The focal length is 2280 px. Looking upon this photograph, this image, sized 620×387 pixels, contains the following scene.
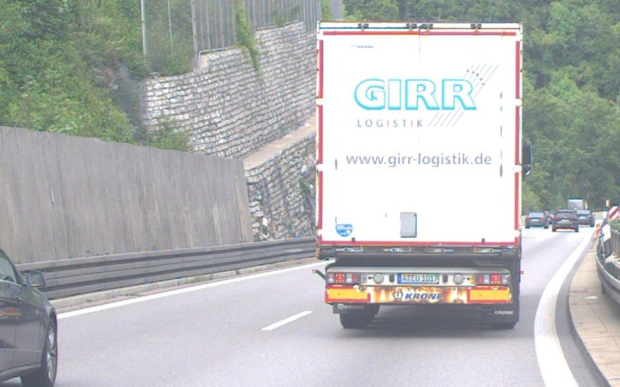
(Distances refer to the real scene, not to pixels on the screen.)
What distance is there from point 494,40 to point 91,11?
3242 centimetres

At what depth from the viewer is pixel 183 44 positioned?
6586 cm

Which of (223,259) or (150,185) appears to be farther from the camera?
(223,259)

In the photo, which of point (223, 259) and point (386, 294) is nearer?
point (386, 294)

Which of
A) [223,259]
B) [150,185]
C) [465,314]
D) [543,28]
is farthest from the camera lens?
[223,259]

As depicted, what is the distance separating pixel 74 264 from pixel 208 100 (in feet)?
89.4

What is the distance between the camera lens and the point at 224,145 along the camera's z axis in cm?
6622

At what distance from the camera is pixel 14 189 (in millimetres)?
37330

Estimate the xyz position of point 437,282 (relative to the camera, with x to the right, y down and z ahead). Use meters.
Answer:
(1.55, 1.08, 27.70)

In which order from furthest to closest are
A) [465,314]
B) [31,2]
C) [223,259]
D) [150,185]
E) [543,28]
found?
1. [31,2]
2. [223,259]
3. [150,185]
4. [465,314]
5. [543,28]

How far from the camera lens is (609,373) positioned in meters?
22.6

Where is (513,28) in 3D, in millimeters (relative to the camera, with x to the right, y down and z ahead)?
(2431, -1959, 27223)

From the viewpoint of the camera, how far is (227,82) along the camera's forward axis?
6755 centimetres

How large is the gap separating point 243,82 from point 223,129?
3.96 meters

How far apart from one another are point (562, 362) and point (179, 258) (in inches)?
968

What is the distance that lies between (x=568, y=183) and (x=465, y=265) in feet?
13.2

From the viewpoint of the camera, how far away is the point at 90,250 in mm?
42434

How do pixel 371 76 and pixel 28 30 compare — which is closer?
pixel 371 76

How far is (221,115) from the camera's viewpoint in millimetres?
66351

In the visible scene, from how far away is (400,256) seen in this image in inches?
1080

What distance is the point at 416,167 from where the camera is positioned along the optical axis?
27.4 m

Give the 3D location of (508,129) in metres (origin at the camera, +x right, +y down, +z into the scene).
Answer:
(2.38, -0.75, 27.25)

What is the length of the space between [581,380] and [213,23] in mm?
46695
